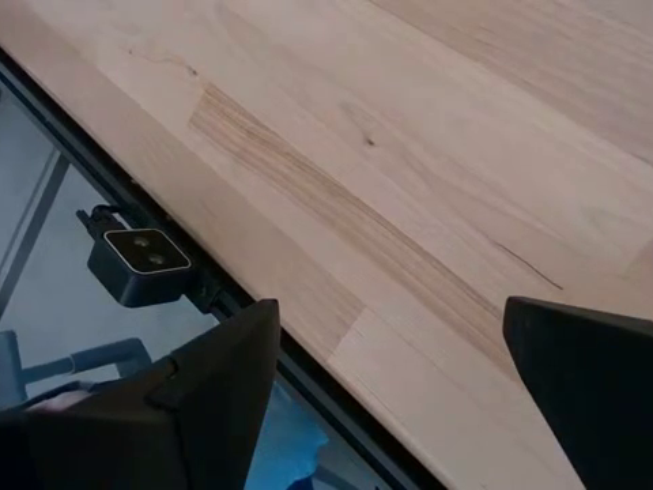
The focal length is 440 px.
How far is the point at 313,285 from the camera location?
27.3cm

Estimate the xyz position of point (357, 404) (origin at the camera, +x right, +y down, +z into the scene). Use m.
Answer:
(0.019, 0.096, 0.264)

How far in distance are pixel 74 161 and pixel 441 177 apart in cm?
30.8

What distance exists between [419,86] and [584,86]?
81 mm

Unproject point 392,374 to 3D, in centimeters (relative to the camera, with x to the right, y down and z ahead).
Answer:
(3.8, 7.4, 24.9)

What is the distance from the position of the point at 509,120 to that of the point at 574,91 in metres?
0.032

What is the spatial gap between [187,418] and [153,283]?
8.89 inches

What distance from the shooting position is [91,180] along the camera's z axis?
14.42 inches

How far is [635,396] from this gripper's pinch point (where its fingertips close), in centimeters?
5.4

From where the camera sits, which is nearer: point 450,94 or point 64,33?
point 450,94

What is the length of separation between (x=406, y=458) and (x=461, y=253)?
0.397 feet

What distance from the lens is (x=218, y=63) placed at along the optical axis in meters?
0.304

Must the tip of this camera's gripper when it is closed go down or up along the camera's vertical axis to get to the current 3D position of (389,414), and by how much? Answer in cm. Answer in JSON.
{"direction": "down", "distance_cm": 7.9}

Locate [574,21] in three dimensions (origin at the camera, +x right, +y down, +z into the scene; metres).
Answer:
(0.118, -0.106, 0.201)

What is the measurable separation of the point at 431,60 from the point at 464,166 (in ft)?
0.199

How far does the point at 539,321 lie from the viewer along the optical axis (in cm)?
8.7

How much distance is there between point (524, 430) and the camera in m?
0.216

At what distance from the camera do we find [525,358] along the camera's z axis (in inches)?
3.68

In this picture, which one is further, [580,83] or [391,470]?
[391,470]

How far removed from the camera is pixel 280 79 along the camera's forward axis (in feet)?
0.920

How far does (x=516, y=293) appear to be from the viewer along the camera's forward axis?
217 mm

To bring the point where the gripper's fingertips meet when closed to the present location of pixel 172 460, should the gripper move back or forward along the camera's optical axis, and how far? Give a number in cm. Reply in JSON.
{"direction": "back", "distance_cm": 4.9}

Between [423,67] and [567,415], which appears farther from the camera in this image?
[423,67]

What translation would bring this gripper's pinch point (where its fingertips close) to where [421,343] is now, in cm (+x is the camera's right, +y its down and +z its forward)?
(3.4, 3.6, 13.3)

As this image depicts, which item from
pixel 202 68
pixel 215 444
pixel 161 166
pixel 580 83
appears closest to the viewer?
pixel 215 444

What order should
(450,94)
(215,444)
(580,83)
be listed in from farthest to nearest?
1. (450,94)
2. (580,83)
3. (215,444)

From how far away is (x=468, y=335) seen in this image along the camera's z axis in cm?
22.8
